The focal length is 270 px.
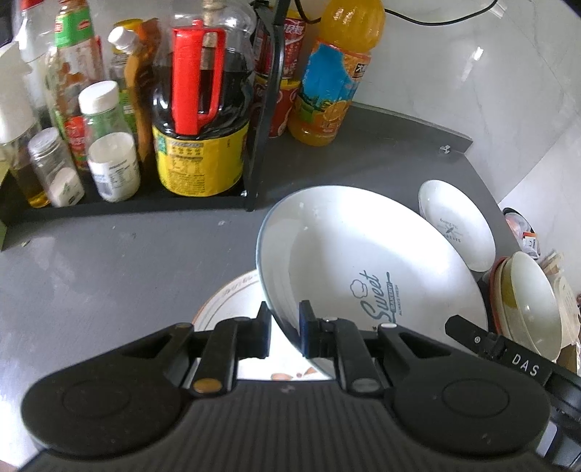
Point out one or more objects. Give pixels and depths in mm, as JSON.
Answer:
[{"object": "dark grey counter", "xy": [108, 261], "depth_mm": 236}]

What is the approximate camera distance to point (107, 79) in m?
0.19

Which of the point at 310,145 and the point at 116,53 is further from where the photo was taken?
the point at 310,145

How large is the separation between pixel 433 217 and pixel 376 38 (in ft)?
0.91

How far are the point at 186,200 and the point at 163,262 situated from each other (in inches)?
2.74

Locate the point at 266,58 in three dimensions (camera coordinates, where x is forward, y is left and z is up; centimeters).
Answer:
(28.8, 2.4, 23.5)

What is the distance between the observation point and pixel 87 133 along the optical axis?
19.4 cm

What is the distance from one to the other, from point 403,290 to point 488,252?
27.4cm

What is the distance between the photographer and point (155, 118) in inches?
8.17

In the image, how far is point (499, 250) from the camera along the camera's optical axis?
0.41m

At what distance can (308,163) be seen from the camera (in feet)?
1.25

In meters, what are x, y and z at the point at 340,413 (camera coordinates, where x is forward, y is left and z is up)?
(0.050, -0.012, -0.038)

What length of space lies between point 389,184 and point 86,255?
16.84 inches

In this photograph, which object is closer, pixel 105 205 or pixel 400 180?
pixel 105 205

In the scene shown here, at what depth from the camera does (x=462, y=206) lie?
399 millimetres

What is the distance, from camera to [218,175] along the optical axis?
0.836 feet

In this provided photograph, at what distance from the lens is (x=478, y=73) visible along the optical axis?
37.7 centimetres
